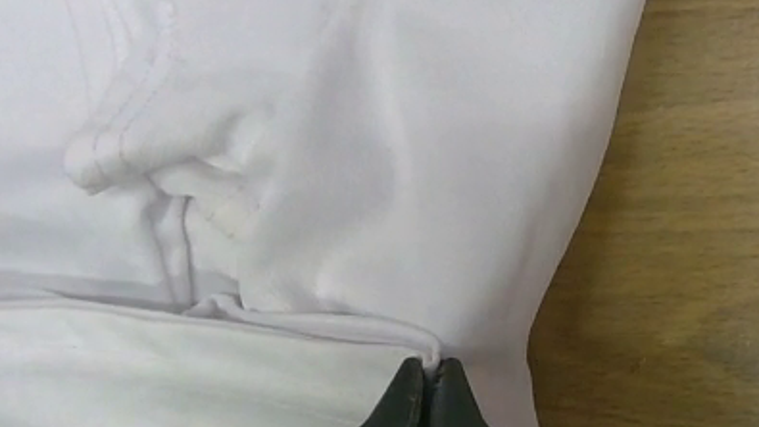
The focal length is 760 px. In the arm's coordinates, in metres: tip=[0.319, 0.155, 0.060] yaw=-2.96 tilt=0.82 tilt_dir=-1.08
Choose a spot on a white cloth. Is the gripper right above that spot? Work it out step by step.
White cloth: pixel (237, 62)
Spot straight below the gripper: (475, 349)
Gap right in the image: about -0.064 m
Gap up in the image: about 0.071 m
Image right, in the arm's axes = (cos(yaw), sin(yaw)) = (cos(-2.96), sin(-2.96)) = (-0.984, -0.181)
Image up, in the arm's axes = (-sin(yaw), cos(yaw)) = (0.181, -0.984)
Move = gap right * image right + gap up * image up = -0.064 * (-0.984, -0.181) + 0.071 * (0.181, -0.984) = (0.076, -0.058) m
New position = tip + move = (0.319, 0.155) + (0.076, -0.058) = (0.395, 0.097) m
Distance to move = sqrt(0.076^2 + (-0.058)^2) = 0.096 m
Lined up (within 0.02 m)? 0.096 >= 0.02, so no
